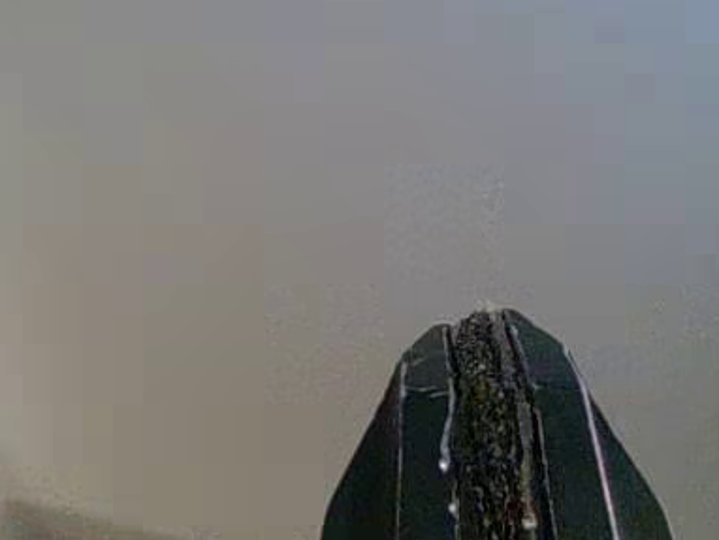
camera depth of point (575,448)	0.074m.
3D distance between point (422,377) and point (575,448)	0.021m.
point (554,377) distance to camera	0.083m.
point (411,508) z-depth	0.072m.
